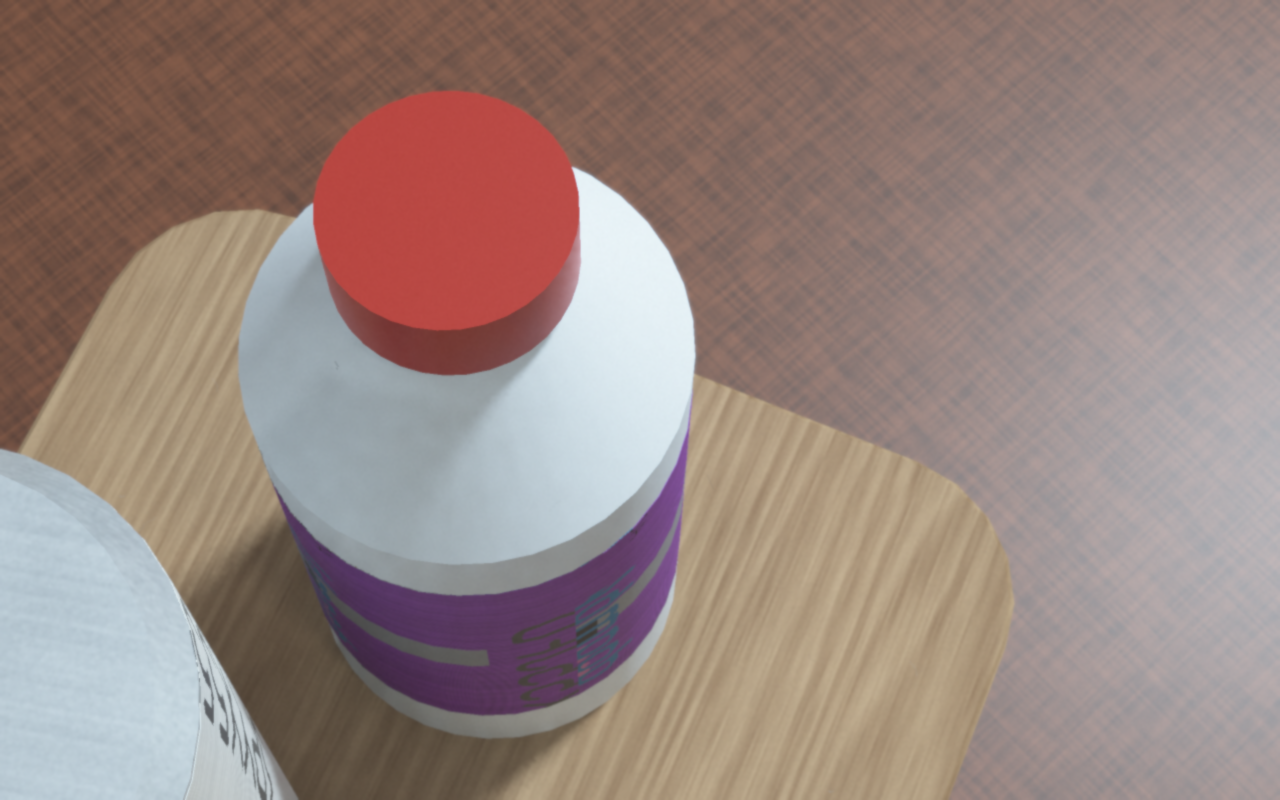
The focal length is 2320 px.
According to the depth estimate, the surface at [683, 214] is five hundred seventy-three millimetres from the camera.
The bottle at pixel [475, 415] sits two hundred seventy-four millimetres from the camera.
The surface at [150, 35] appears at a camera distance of five hundred ninety millimetres.
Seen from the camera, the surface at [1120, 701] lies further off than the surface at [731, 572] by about one hundred forty-seven millimetres.
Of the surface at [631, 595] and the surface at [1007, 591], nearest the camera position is the surface at [631, 595].
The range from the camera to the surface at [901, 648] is three hundred seventy-seven millimetres.
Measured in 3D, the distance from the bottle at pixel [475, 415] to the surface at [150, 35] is three hundred forty-six millimetres.
